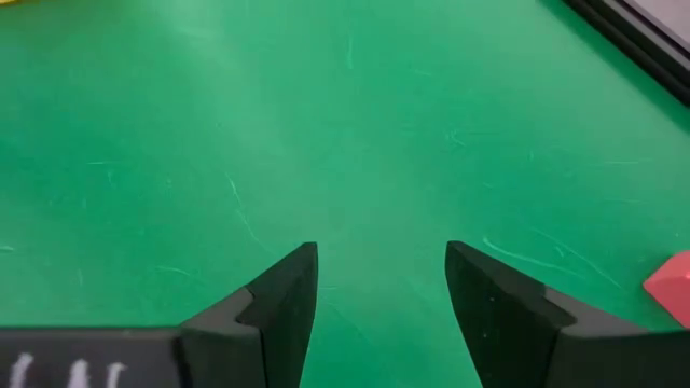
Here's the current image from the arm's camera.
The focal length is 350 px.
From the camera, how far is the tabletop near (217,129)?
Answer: 0.239 m.
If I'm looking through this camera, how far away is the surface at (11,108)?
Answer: 0.246 m.
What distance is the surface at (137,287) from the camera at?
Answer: 0.199 m.
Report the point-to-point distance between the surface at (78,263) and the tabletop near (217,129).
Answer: 0.116 m.
